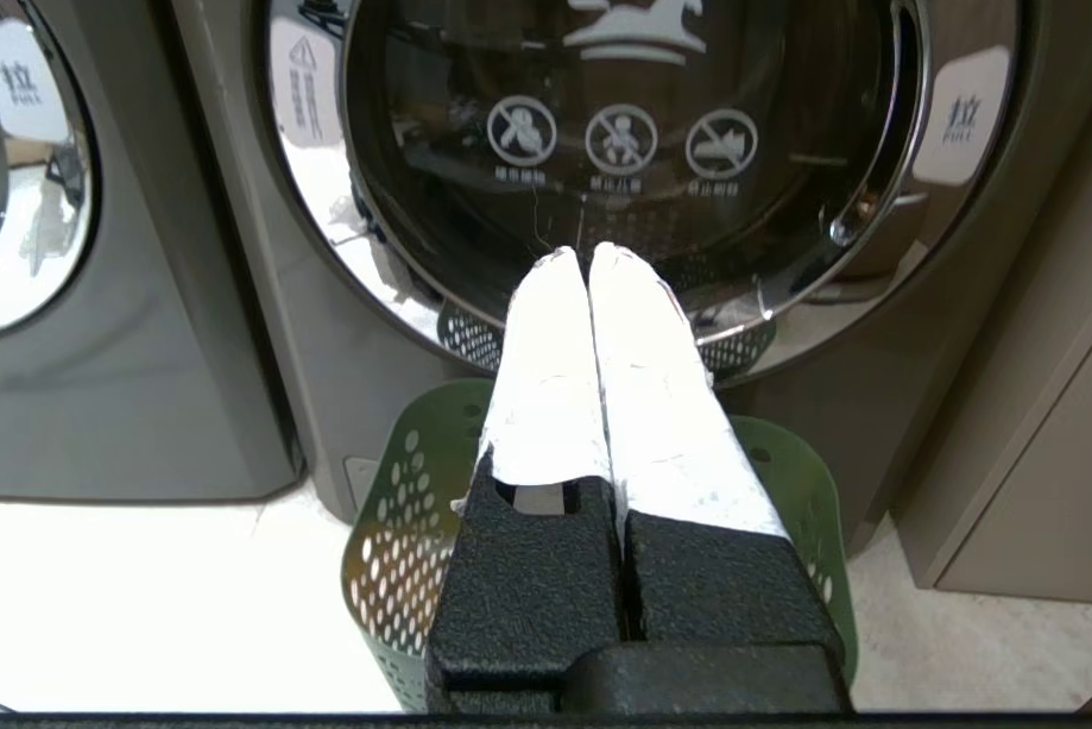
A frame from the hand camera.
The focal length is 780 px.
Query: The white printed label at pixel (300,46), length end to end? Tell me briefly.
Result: Probably 9.1 cm.
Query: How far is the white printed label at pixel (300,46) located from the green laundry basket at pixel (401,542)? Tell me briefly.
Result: Estimated: 43.7 cm.
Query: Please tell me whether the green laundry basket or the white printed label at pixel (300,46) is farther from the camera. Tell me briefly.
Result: The green laundry basket is the farther one.
